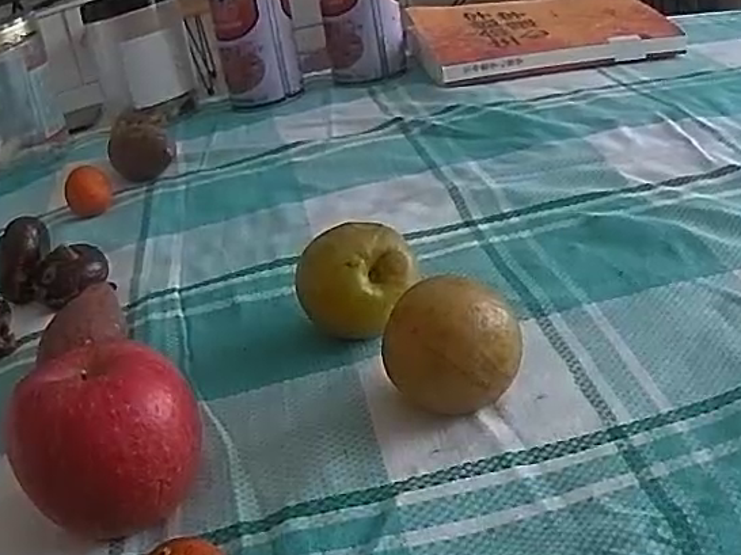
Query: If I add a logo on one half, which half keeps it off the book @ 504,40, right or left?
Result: left
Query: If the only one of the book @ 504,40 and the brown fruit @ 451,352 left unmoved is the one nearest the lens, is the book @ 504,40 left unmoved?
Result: no
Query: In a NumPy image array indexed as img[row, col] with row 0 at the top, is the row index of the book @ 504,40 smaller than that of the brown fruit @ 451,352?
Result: yes
